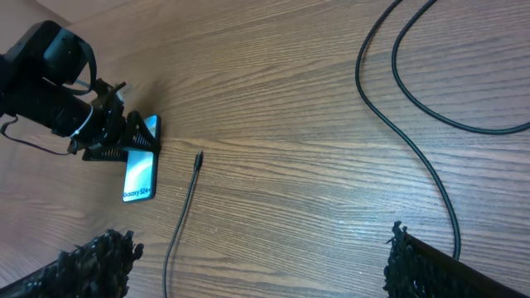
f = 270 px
How far left/right must the TCP travel to sit in line with the phone? Answer in centimeters. No need to be exact. Number only. Use signs: + is right. -> -22
Along the gripper's forward direction, how far do the fingertips have left to the phone? Answer in centimeters. No need to be exact. Number only. -> 35
